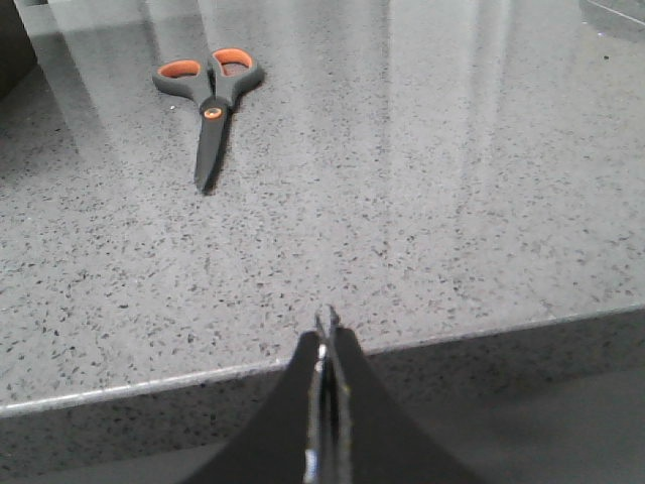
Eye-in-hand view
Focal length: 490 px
Comparing the scissors near 209,97 and pixel 290,364, the more distant object is the scissors near 209,97.
Looking at pixel 490,424 and pixel 70,269, what sits nearer the lens is pixel 490,424.
The segment joining the scissors near 209,97 and pixel 490,424 has a length of 0.259 m.
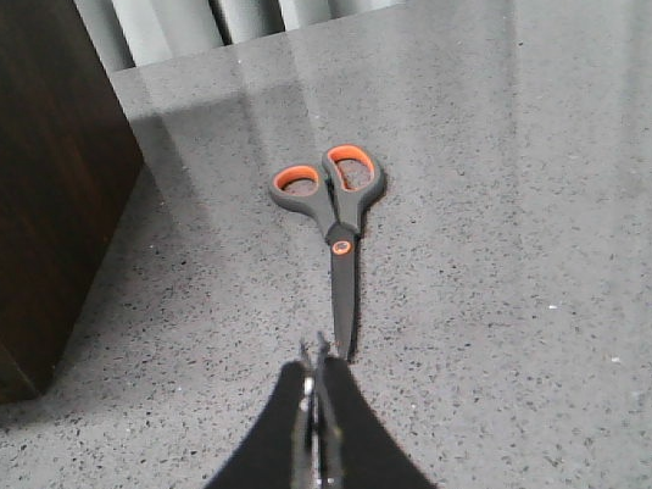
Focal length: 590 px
Comparing the speckled grey stone counter near 528,205 and the wooden cabinet near 4,168, the more distant object is the speckled grey stone counter.
Looking at pixel 40,465 and pixel 56,224, what sits nearer the lens is pixel 40,465.
The segment joining the speckled grey stone counter near 528,205 and pixel 56,224 has a length of 0.279 m.
